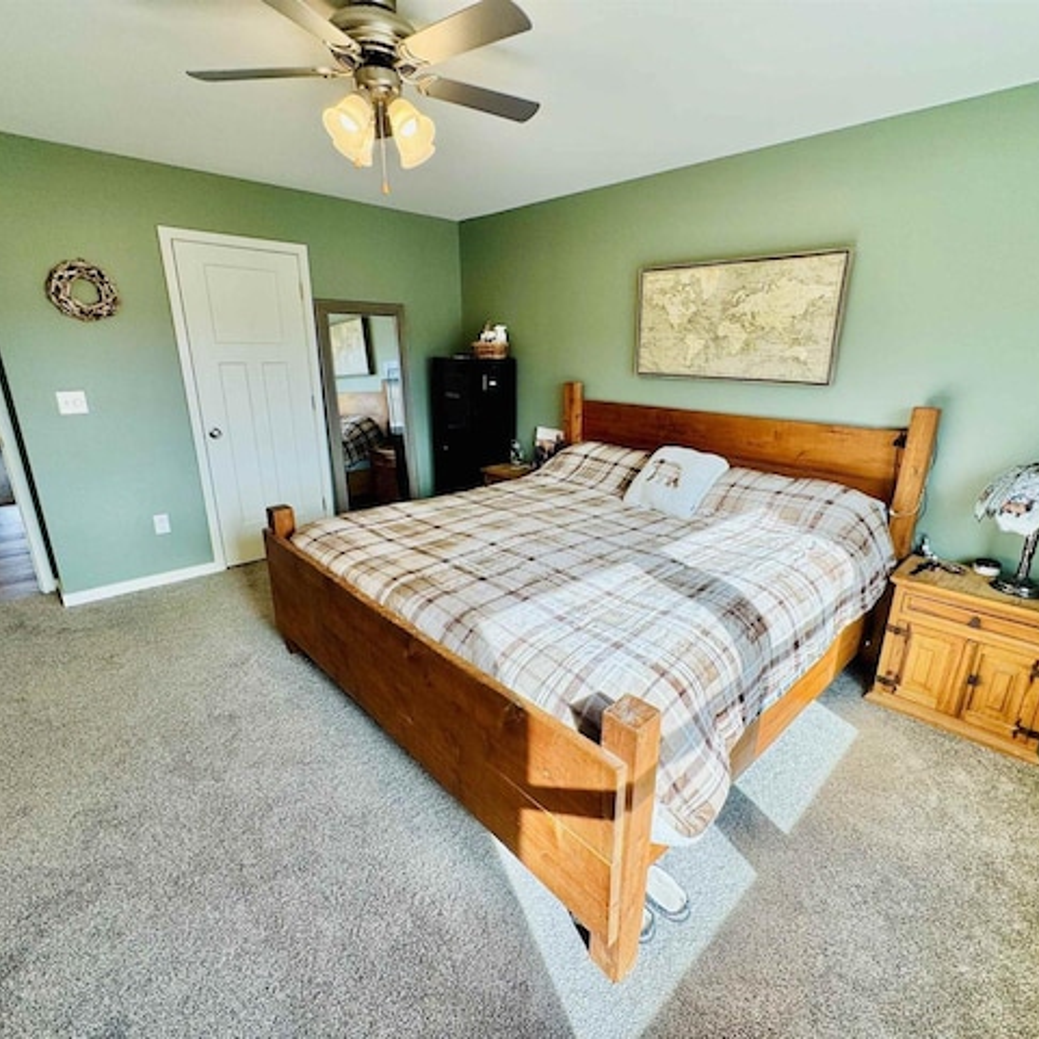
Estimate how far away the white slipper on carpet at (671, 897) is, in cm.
147.9
